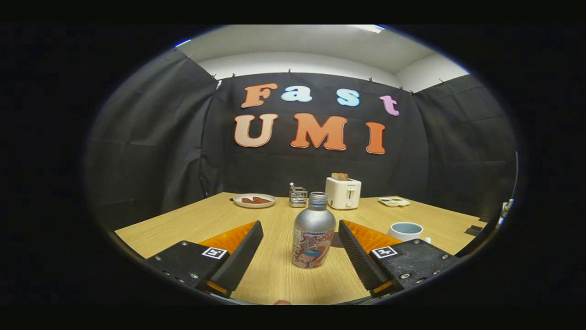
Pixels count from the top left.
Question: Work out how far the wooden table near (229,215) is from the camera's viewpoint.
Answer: About 49.2 centimeters.

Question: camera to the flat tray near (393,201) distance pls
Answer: About 66.1 centimeters.

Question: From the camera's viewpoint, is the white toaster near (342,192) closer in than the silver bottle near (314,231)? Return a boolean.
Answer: False

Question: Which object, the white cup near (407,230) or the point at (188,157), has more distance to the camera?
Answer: The point at (188,157).

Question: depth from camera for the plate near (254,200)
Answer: About 68.6 centimeters.

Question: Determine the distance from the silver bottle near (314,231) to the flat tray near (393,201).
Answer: About 68.6 centimeters.

